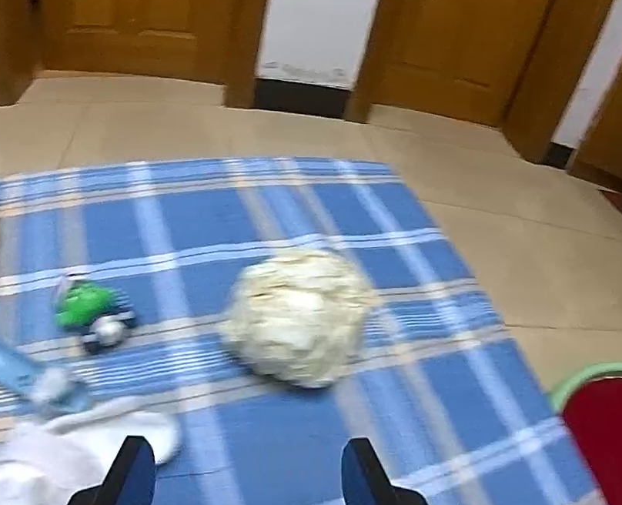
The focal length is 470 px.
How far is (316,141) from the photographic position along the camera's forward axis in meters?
1.575

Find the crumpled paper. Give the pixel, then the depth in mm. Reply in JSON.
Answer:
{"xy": [297, 314], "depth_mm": 182}

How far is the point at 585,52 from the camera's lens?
5.354ft

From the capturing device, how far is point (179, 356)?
20.3cm

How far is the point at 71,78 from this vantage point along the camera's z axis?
1646 mm

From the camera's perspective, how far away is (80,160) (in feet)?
4.071

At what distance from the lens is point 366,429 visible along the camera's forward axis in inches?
7.72

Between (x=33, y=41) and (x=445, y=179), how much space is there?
1652mm

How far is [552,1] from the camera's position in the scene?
1.725 meters

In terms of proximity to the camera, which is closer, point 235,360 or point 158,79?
point 235,360

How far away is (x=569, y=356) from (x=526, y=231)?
53.0 centimetres

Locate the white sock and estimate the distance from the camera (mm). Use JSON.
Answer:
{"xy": [45, 479], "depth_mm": 111}

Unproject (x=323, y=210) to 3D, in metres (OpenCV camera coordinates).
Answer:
(0.009, -0.028, 0.312)

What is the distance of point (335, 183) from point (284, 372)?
0.185 metres

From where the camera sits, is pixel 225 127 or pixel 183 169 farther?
pixel 225 127

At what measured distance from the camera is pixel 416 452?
0.632ft

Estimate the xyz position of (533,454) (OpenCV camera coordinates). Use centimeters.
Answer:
(11.5, 9.6, 20.4)

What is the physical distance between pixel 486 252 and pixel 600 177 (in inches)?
51.47

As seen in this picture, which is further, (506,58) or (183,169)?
(506,58)
